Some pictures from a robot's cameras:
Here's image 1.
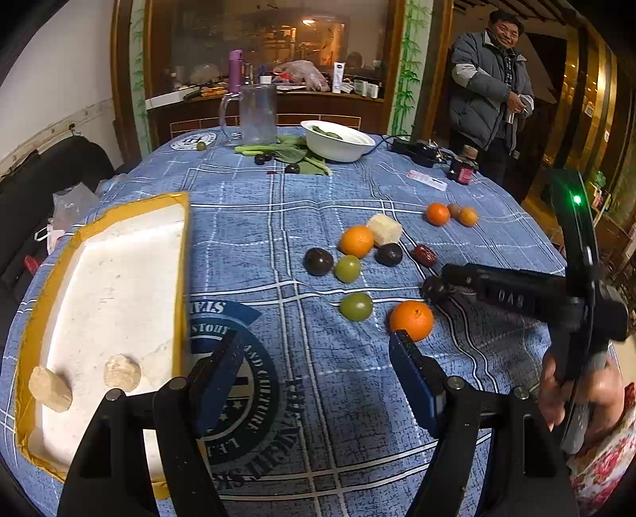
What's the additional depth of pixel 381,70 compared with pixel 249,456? Close to 79.3 cm.
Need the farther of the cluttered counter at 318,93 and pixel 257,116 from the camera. The cluttered counter at 318,93 is more distant.
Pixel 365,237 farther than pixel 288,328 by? Pixel 365,237 sits 4.9 cm further back.
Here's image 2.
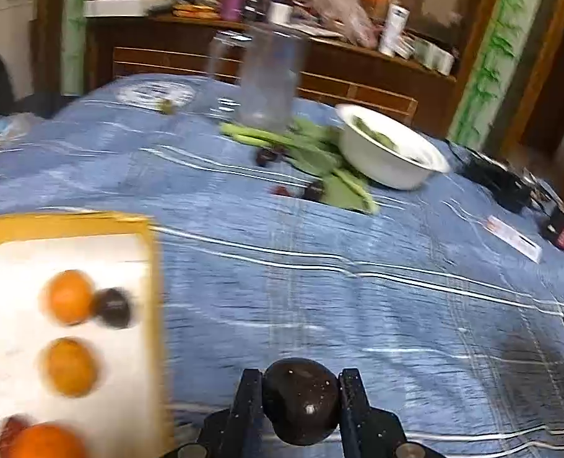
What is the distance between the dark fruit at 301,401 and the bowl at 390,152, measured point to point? About 33.4 cm apart.
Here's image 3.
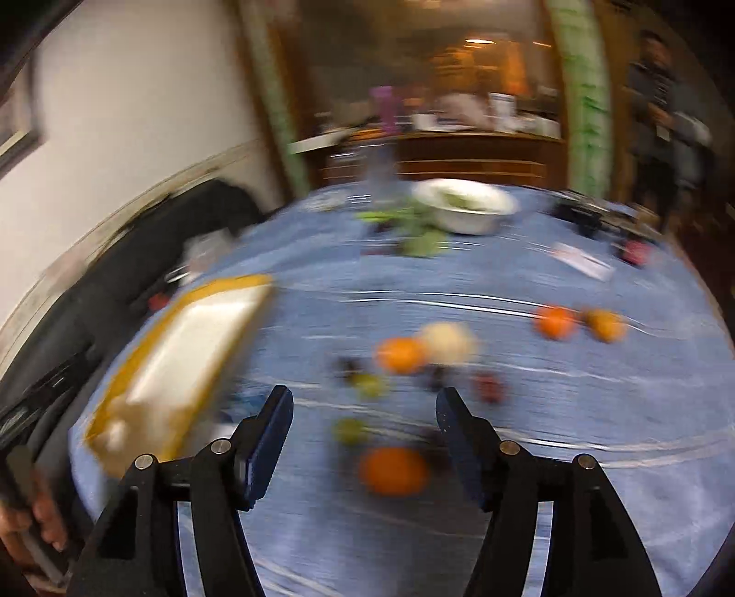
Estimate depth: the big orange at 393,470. Depth: 16.1 cm.
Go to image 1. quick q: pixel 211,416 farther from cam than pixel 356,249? Nope.
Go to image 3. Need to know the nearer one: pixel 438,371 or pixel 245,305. Pixel 438,371 is closer to the camera.
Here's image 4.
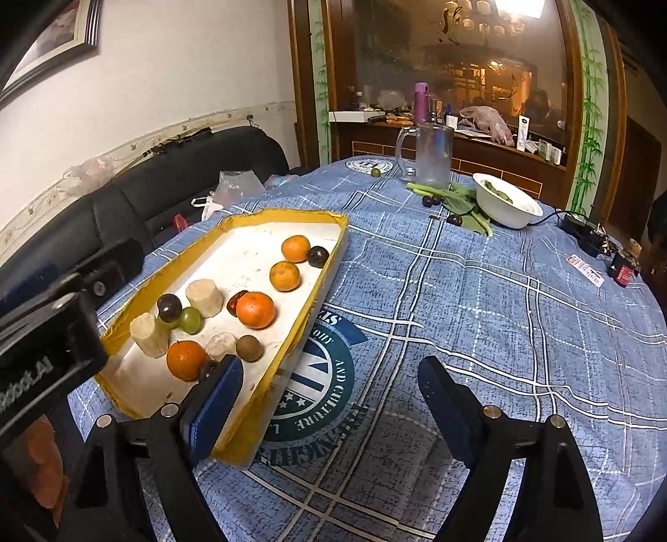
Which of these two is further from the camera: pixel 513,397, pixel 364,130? Looks like pixel 364,130.
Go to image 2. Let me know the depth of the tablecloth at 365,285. Maybe 29.5 cm.
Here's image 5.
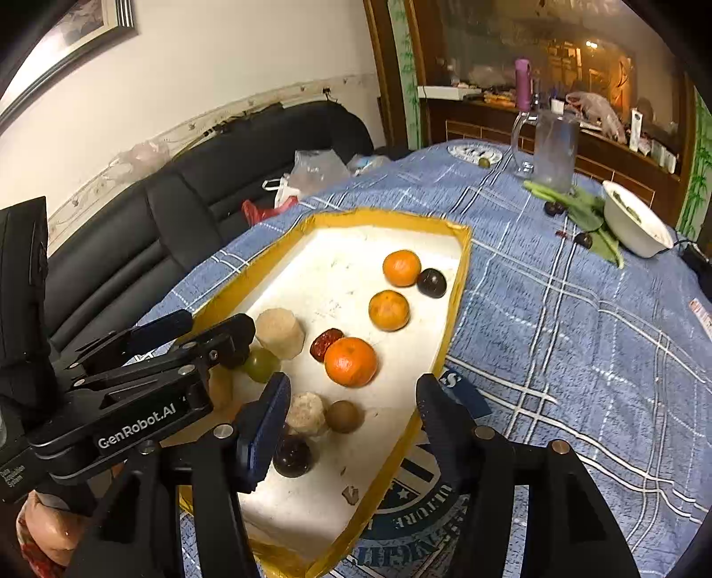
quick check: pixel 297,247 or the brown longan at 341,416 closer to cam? It's the brown longan at 341,416.
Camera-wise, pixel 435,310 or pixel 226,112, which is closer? Pixel 435,310, it seems.
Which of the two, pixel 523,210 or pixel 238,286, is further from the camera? That would be pixel 523,210.
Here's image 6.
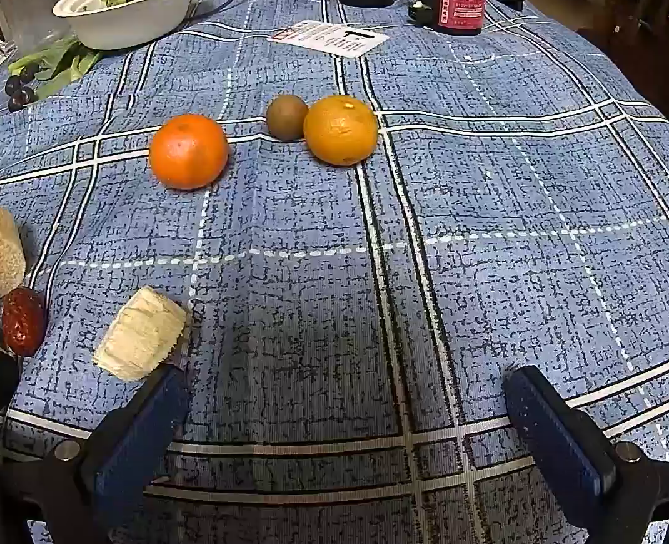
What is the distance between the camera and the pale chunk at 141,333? 10.3 cm from the camera.
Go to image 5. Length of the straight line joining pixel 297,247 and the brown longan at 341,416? My estimate is 20.9 cm.
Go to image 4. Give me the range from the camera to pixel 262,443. Estimated at 15.2 cm.
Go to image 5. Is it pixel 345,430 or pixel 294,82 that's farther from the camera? Pixel 294,82 is more distant.
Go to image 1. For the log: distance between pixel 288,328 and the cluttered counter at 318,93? The distance is about 109.9 cm.
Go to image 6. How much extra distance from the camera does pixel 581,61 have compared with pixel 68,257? Estimated 6.5 cm.
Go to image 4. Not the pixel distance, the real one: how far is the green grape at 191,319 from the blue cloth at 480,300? I'd say 29.9 cm.
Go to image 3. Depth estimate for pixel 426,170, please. Depth: 101.2 cm.
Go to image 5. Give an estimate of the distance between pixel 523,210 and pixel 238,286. Roughly 38.2 cm.
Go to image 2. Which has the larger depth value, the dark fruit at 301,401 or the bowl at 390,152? The bowl.
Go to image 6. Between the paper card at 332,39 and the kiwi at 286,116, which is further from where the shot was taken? The paper card, by depth.
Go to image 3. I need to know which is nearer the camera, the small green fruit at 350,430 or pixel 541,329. The nearer one is the small green fruit at 350,430.
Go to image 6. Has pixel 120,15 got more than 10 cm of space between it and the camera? Yep.
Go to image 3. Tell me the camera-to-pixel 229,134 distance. The camera is 129.2 cm from pixel 229,134.
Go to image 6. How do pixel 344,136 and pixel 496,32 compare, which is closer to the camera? Going with pixel 344,136.
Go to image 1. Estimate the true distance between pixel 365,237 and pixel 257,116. Somewhere around 37.3 cm.
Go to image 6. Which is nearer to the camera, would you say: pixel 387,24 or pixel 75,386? That would be pixel 75,386.
